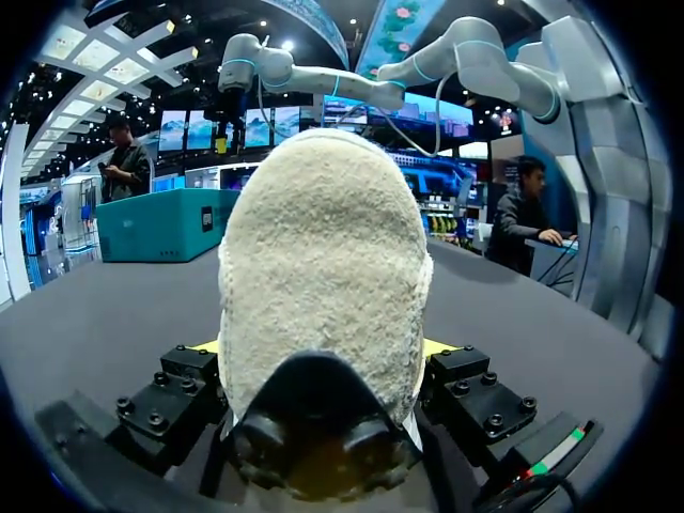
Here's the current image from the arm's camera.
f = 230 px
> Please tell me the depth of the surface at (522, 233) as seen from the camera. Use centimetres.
91.7 centimetres.
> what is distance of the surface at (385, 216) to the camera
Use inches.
2.4 inches.
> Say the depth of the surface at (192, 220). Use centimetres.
37.7 centimetres.
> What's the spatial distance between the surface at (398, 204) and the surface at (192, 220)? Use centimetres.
43.7 centimetres.
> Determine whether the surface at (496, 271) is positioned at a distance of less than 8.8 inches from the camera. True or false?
False.
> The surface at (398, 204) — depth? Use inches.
2.4 inches.
